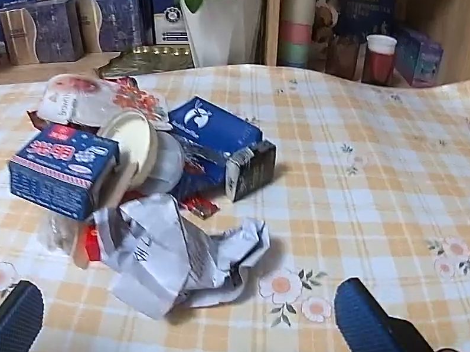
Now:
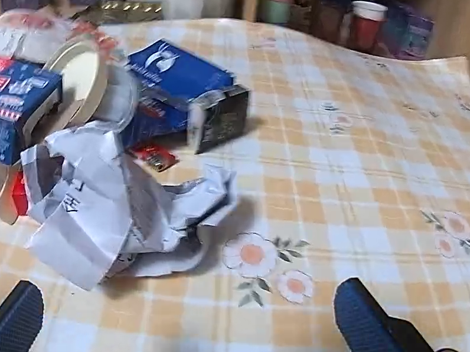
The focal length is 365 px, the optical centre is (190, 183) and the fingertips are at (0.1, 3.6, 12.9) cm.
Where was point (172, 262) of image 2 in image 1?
[219, 295]
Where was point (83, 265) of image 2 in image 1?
[154, 301]
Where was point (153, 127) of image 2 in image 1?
[197, 182]
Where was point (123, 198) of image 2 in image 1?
[182, 251]
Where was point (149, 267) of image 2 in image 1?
[201, 299]
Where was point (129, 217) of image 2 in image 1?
[188, 264]
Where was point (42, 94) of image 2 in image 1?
[105, 161]
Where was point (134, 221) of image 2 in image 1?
[191, 266]
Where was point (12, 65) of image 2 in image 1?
[73, 135]
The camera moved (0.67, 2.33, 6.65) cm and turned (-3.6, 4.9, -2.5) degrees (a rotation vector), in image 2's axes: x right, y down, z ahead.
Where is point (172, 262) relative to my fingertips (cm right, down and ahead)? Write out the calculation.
In image 1: (219, 295)
Lens distortion: too large to triangulate
Depth by eye ≈ 22.7 cm
Right of the camera = (x − centre x) × depth ÷ focal length = (172 − 190) × 22.7 ÷ 365 = -1.1 cm
Down from the camera = (y − centre y) × depth ÷ focal length = (262 − 183) × 22.7 ÷ 365 = 4.9 cm
From the fingertips = (right, down, depth) − fingertips = (-1.1, 4.9, 22.7) − (0.1, 3.6, 12.9) = (-1.2, 1.3, 9.8) cm
If I closed now, would that point be between the fingertips? no
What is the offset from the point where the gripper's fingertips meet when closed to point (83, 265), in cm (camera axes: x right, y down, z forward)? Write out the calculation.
In image 1: (154, 301)
Lens distortion: too large to triangulate
Depth by eye ≈ 19.3 cm
Right of the camera ≈ -6.0 cm
Down from the camera ≈ 4.5 cm
From the fingertips = (right, down, depth) − fingertips = (-6.0, 4.5, 19.3) − (0.1, 3.6, 12.9) = (-6.1, 0.9, 6.4) cm
If I closed now, would that point be between the fingertips? no
